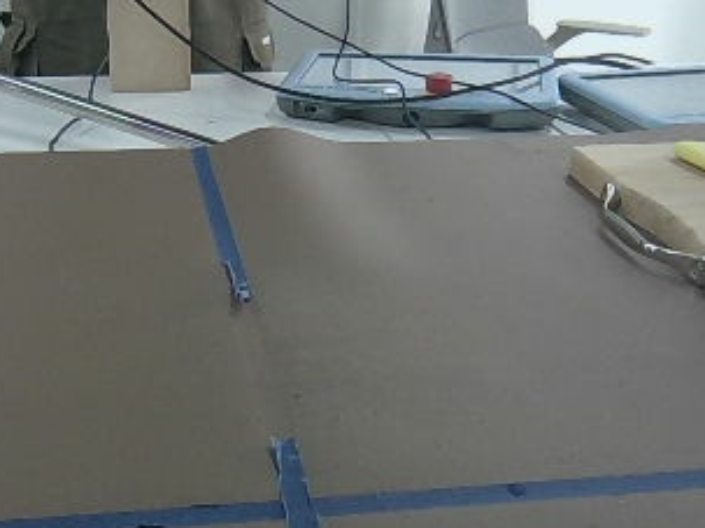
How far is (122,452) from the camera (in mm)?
359

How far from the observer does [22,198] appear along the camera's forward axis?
59.4 centimetres

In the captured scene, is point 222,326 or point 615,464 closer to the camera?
point 615,464

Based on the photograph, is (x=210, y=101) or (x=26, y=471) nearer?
(x=26, y=471)

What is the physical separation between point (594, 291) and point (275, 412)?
0.182 m

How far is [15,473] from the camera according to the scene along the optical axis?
13.54 inches

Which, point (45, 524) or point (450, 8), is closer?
point (45, 524)

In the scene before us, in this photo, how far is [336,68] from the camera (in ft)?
4.124

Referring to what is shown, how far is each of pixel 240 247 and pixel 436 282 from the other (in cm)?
10.1

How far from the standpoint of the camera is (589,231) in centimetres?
57.6

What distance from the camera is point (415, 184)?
0.638 meters

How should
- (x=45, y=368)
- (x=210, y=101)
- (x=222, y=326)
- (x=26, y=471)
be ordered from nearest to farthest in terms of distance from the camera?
(x=26, y=471)
(x=45, y=368)
(x=222, y=326)
(x=210, y=101)

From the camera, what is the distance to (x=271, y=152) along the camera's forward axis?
0.673 m

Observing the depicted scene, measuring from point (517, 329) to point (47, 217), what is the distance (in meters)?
0.259

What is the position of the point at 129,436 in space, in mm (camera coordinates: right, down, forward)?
(-78, 60, 369)

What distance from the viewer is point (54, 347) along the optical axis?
428 mm

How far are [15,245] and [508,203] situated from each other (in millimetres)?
267

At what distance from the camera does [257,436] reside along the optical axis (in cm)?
37.2

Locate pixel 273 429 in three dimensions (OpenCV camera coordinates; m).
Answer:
(-0.028, 0.058, 0.378)

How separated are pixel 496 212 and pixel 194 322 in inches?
8.26

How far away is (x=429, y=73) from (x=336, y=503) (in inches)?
37.59

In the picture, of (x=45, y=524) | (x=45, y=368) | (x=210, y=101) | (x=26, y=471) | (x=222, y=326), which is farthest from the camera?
(x=210, y=101)

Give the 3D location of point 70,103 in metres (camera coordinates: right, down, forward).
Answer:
(-0.262, -0.150, 1.007)
